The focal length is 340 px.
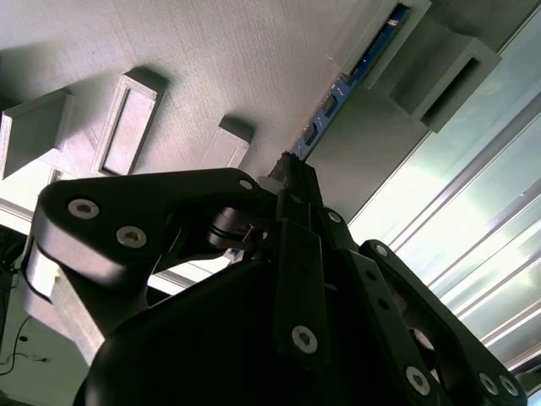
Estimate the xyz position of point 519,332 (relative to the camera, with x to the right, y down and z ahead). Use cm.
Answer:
(18.7, 9.9, 24.7)

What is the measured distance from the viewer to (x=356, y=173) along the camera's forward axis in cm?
17.9

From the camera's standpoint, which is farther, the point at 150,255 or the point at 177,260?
the point at 177,260

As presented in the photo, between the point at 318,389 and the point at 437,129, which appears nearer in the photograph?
the point at 318,389

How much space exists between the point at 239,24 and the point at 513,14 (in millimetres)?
116

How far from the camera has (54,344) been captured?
1.48 m

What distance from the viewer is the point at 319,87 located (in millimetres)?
155

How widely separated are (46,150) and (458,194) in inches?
8.78

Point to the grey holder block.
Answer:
(448, 71)

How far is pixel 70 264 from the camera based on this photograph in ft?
0.23

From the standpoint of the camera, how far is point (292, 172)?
147mm

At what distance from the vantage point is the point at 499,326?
9.62 inches

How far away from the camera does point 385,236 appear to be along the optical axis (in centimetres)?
20.6

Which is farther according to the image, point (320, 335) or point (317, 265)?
point (317, 265)

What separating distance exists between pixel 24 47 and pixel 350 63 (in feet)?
0.48

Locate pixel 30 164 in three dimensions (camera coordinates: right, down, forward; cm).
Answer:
(-13.9, -2.1, 19.2)

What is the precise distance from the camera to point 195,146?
17.3cm

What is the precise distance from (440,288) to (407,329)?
0.561 ft
